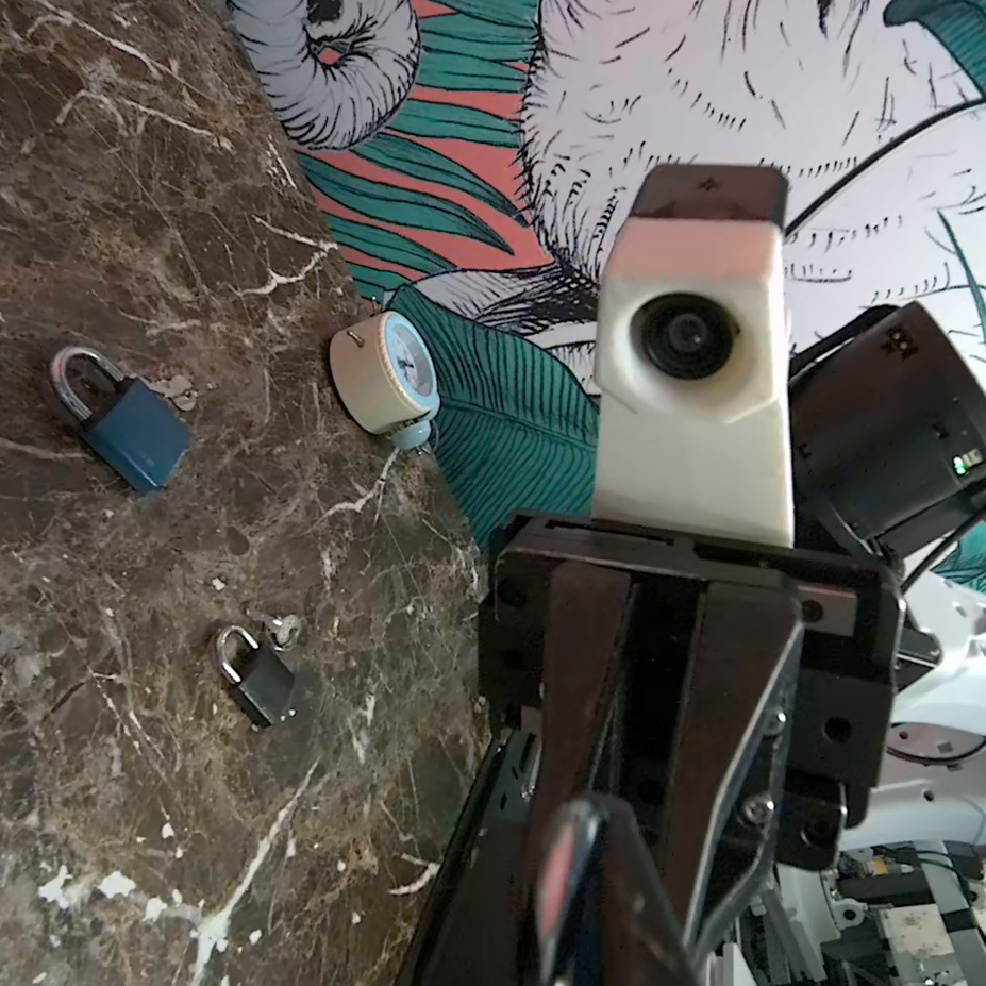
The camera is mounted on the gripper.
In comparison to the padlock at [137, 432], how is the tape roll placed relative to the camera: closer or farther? farther
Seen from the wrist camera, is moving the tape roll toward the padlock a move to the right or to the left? left
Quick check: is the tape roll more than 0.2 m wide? no
